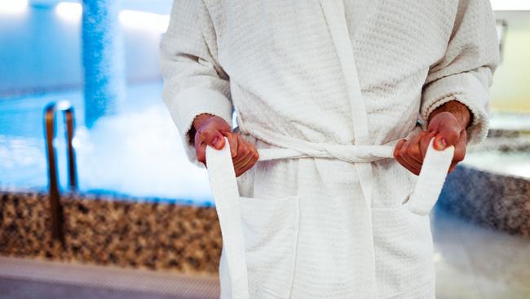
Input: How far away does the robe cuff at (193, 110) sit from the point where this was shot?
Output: That's 131.7 centimeters.
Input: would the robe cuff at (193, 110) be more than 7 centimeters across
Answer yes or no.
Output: yes
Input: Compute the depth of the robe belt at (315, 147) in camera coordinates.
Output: About 125.3 centimeters from the camera.
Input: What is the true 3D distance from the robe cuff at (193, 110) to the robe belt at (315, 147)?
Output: The distance is about 26.2 centimeters.
